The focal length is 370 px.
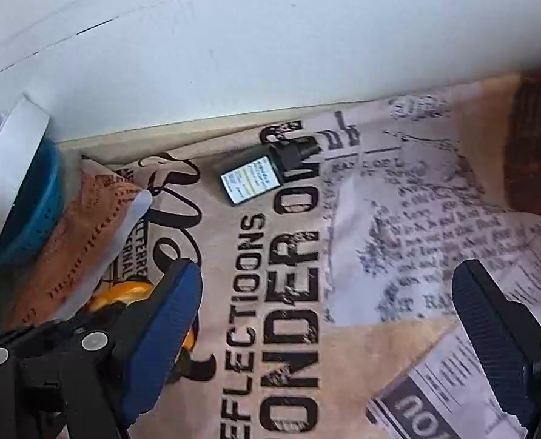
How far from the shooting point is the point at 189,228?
12.06 inches

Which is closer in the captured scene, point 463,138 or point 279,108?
point 463,138

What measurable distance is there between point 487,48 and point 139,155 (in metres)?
0.341

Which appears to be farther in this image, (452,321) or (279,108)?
(279,108)

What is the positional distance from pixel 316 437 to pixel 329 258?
0.122 meters

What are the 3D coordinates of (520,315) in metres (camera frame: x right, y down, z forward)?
(0.061, 0.027, 0.077)

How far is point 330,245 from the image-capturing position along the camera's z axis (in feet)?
0.854

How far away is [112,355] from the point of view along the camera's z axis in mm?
77

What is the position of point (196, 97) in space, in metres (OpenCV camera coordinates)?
(-0.076, -0.118, 0.353)

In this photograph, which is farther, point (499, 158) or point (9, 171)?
point (9, 171)

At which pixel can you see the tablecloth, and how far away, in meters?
(273, 343), 0.237 meters

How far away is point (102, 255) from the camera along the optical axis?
30.6cm

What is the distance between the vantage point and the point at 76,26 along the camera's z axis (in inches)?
11.60

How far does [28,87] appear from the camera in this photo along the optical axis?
375 millimetres

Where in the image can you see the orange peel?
(119, 292)

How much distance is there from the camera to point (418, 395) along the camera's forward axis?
19.2cm

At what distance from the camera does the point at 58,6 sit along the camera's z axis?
275 millimetres

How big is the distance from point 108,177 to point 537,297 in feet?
1.225

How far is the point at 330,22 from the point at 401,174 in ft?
0.432
